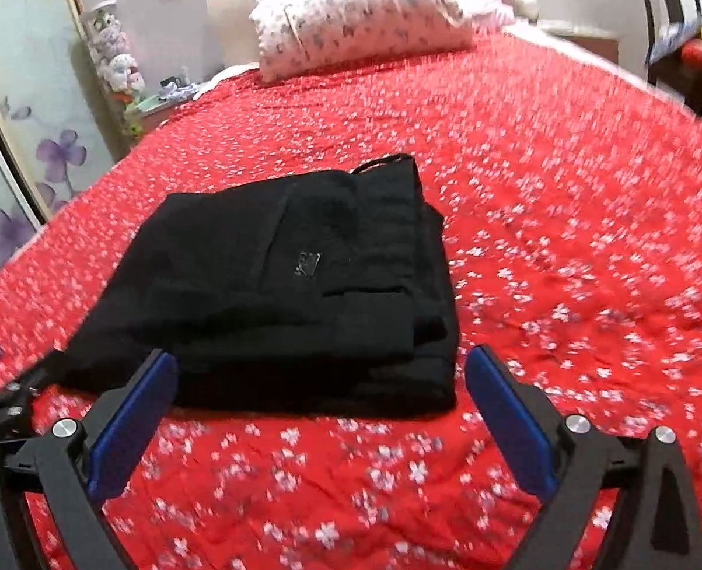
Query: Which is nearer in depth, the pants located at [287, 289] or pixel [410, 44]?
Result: The pants located at [287, 289].
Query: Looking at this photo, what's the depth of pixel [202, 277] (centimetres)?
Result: Approximately 25.3 centimetres.
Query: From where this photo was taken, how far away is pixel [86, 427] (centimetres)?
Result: Approximately 6.4 centimetres.
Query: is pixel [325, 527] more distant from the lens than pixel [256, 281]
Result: No.
